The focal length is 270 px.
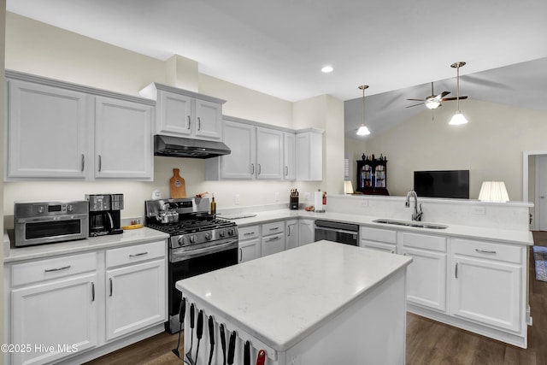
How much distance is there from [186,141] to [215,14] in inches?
46.7

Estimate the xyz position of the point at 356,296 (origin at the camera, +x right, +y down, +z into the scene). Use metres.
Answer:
(0.36, 0.50, 1.20)

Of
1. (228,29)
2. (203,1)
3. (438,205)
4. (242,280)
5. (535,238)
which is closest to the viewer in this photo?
(242,280)

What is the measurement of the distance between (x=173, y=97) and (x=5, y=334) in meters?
2.19

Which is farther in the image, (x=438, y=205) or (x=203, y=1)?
(x=438, y=205)

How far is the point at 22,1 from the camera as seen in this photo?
208 cm

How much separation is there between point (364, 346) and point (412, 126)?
7.62 meters

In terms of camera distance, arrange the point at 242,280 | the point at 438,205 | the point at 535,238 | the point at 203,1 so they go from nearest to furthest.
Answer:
1. the point at 242,280
2. the point at 203,1
3. the point at 438,205
4. the point at 535,238

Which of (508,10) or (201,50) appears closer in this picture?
(508,10)

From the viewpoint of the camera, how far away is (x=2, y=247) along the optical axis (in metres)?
1.63

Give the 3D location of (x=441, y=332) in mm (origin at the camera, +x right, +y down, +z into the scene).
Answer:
(1554, 1392, 2543)

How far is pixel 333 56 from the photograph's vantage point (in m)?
3.03

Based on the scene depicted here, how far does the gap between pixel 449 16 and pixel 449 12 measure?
0.07 m

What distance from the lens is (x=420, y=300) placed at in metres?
2.80

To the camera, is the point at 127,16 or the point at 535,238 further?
the point at 535,238

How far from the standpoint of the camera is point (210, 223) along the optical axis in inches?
116

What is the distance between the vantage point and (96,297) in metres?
2.07

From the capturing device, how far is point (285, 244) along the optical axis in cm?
367

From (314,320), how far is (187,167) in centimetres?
270

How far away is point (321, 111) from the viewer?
438cm

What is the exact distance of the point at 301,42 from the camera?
2.71 meters

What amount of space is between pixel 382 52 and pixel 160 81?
2444 mm

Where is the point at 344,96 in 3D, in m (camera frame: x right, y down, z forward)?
(1.14, -1.39, 4.43)
